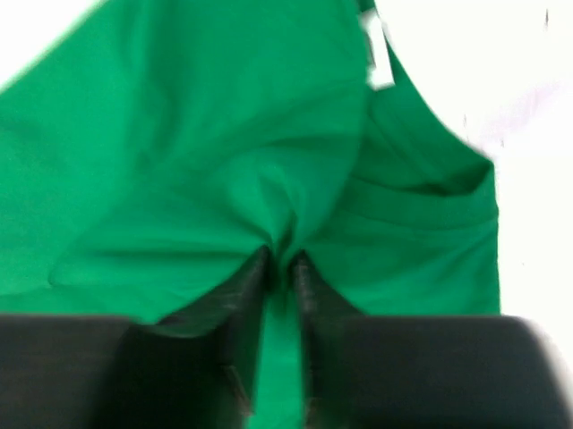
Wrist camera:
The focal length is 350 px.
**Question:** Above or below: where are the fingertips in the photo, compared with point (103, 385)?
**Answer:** In the photo, the fingertips are above point (103, 385).

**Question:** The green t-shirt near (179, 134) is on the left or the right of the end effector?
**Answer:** It's left for the green t-shirt near (179, 134).

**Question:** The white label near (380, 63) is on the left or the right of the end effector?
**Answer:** It's right for the white label near (380, 63).

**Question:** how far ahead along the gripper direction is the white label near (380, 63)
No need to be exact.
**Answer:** Roughly 9 cm ahead of the tips.

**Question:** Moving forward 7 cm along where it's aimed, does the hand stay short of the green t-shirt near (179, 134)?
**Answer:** Yes

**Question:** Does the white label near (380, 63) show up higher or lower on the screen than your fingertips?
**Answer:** In the shot, the white label near (380, 63) appears higher than the fingertips.

